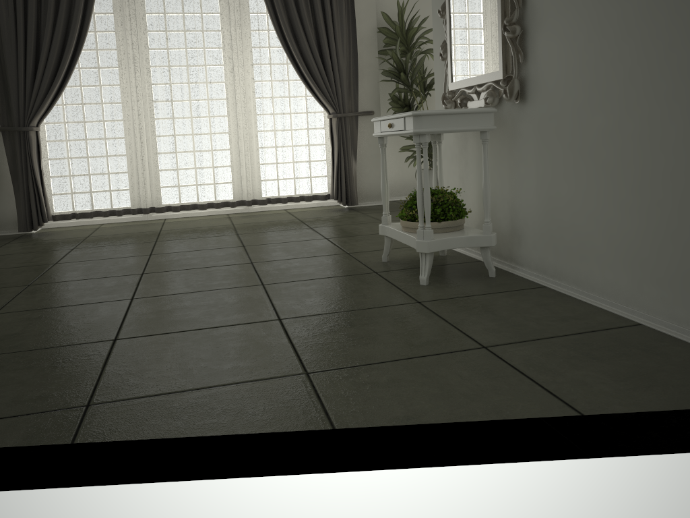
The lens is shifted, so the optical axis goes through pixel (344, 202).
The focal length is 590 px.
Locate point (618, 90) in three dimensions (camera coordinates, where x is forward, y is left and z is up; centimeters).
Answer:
(214, -98, 40)

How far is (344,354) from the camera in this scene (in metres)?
1.93

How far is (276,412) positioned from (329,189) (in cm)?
460

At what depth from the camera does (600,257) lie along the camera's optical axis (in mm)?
2305

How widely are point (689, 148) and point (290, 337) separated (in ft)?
4.76

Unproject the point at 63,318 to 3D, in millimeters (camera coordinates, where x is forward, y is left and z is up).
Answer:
(2529, 1199, -493)

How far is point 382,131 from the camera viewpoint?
3.16 meters

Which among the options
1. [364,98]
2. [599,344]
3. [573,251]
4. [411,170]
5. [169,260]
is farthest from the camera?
[411,170]

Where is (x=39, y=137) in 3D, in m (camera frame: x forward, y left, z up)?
(5.18, 2.66, 0.57)

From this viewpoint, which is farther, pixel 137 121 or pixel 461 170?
pixel 137 121

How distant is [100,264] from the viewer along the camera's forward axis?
3.71 meters

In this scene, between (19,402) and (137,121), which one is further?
(137,121)

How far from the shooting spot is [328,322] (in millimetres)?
2286

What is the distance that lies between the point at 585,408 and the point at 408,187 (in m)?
5.20

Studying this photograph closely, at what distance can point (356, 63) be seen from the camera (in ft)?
19.2

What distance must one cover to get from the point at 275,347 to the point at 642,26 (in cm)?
165

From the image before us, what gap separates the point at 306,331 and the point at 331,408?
65 centimetres

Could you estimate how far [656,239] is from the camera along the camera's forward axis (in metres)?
2.01

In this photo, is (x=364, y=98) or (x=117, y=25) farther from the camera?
(x=364, y=98)

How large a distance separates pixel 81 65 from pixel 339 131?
2414mm

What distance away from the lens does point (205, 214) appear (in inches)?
238

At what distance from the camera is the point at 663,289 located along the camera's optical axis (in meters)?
2.00

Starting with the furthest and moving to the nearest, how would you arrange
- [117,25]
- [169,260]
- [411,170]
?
[411,170] > [117,25] > [169,260]
